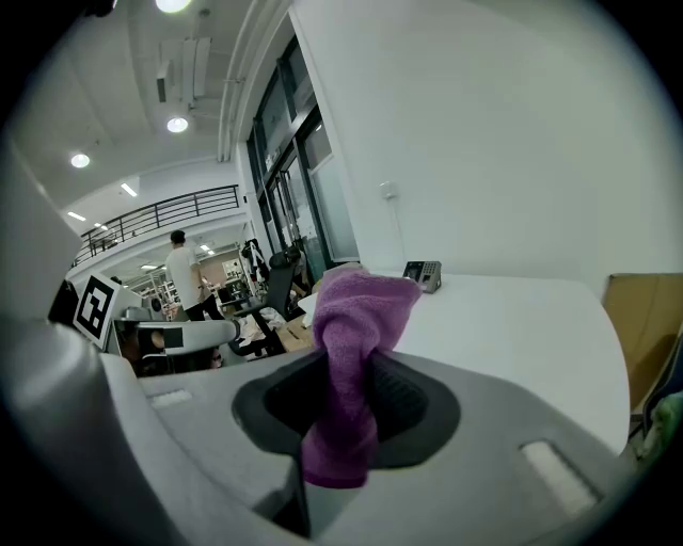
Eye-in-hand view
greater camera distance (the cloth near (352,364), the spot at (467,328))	The spot at (467,328).
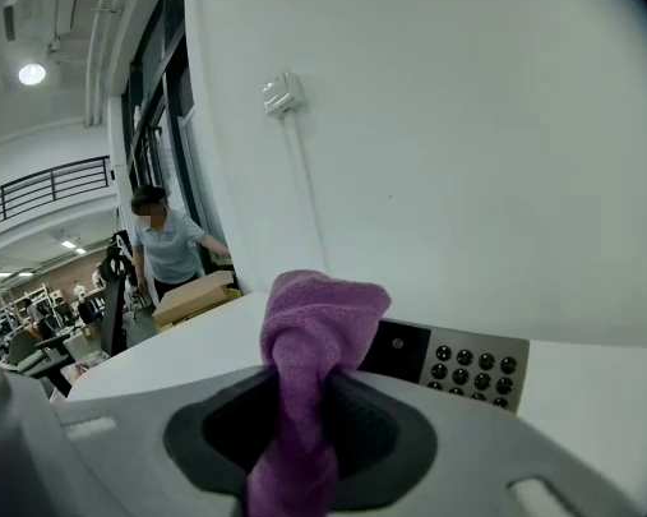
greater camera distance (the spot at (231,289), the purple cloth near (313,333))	The spot at (231,289).
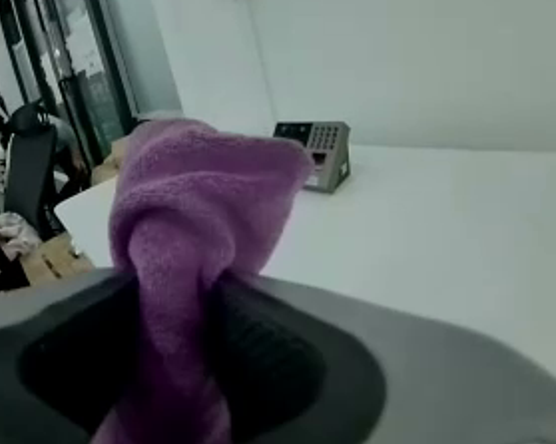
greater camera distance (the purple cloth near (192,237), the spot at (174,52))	The spot at (174,52).
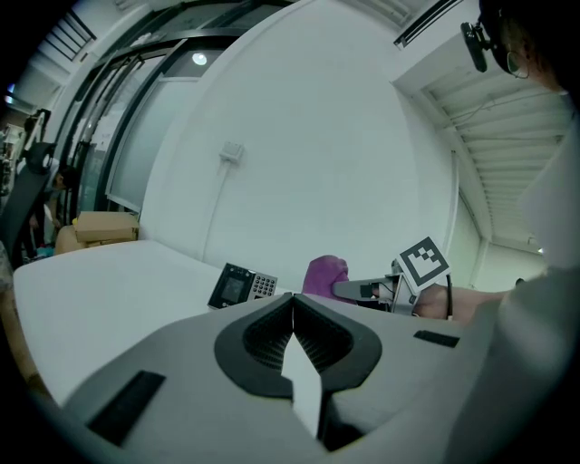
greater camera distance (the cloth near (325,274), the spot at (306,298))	The cloth near (325,274).
